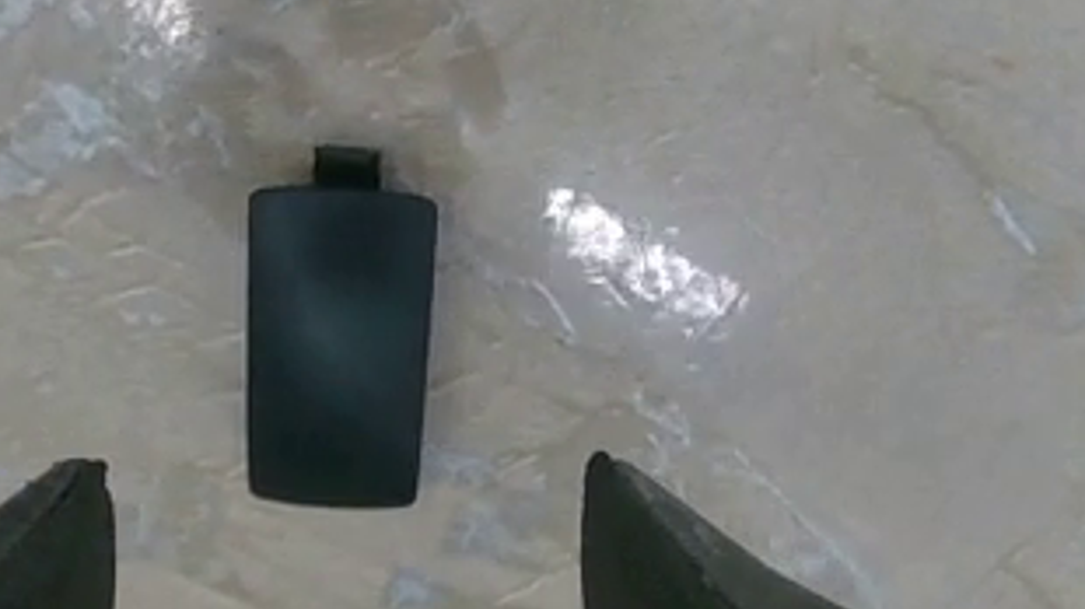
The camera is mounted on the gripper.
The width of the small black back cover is 1.0 in.
